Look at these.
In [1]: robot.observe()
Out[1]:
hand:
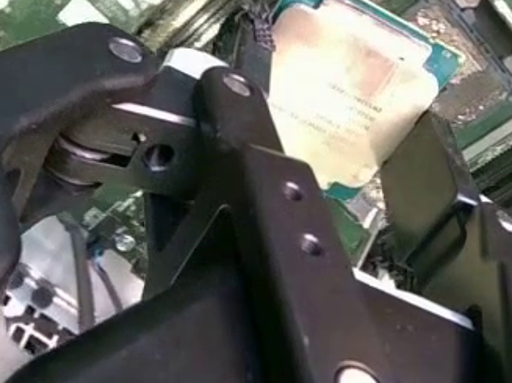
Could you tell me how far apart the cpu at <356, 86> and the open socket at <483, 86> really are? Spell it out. eighty-three millimetres
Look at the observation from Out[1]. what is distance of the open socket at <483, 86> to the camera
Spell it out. two hundred nine millimetres
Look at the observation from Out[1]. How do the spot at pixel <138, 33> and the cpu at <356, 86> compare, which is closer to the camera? the cpu at <356, 86>
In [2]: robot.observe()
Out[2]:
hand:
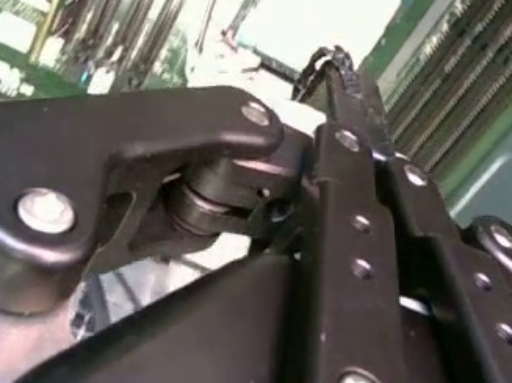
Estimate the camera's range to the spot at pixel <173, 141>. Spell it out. ninety-nine millimetres
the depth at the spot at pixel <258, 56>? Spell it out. two hundred twenty-six millimetres
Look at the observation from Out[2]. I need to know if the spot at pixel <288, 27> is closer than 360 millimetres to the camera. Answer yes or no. yes
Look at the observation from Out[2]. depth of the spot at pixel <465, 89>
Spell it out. two hundred thirty-three millimetres
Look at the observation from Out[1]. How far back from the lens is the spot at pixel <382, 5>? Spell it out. one hundred ninety-seven millimetres
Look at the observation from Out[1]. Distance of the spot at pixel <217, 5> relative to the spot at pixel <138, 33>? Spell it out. thirty millimetres
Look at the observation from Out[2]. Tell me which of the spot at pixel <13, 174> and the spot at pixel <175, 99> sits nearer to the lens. the spot at pixel <13, 174>
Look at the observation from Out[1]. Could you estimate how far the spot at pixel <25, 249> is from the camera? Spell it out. two hundred ninety-four millimetres
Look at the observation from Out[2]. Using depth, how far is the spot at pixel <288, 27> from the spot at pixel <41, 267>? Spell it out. one hundred sixty-five millimetres
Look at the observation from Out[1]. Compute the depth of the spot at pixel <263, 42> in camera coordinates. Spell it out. one hundred thirty-seven millimetres
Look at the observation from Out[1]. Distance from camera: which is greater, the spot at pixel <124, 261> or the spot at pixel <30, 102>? the spot at pixel <124, 261>
